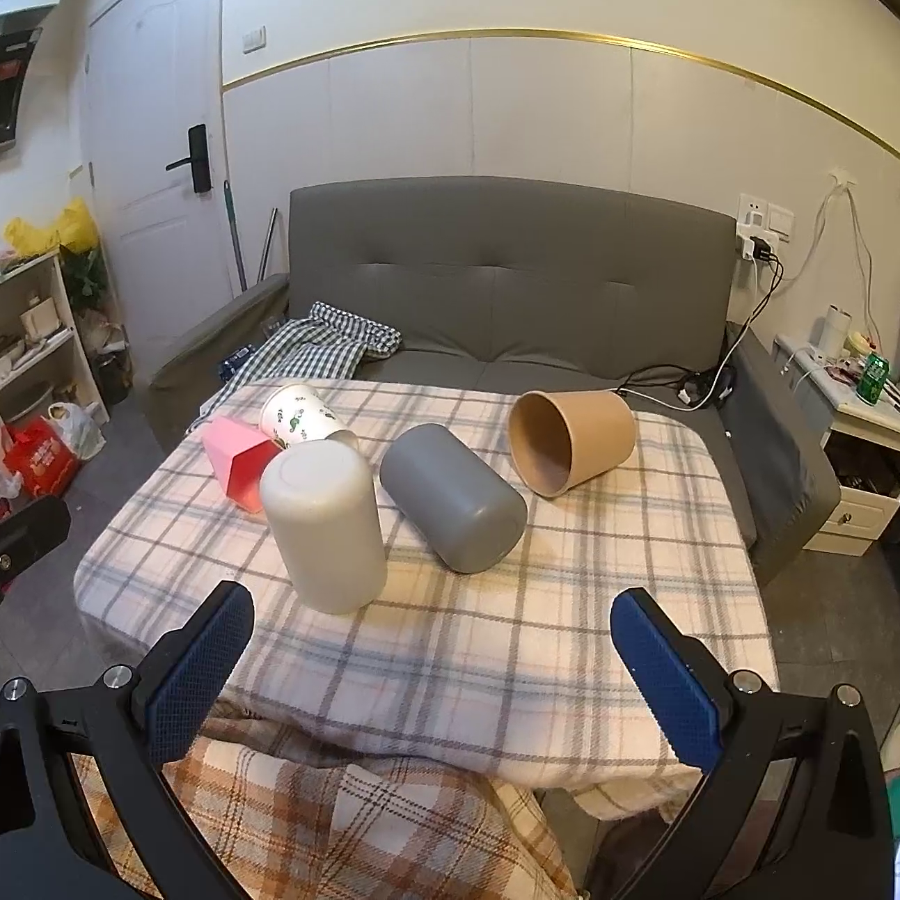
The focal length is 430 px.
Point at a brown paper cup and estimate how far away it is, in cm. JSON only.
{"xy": [571, 436], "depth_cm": 31.0}
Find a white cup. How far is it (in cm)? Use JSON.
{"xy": [293, 417], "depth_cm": 36.7}
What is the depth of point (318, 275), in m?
1.060
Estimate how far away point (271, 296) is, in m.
1.083
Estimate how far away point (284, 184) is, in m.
1.035
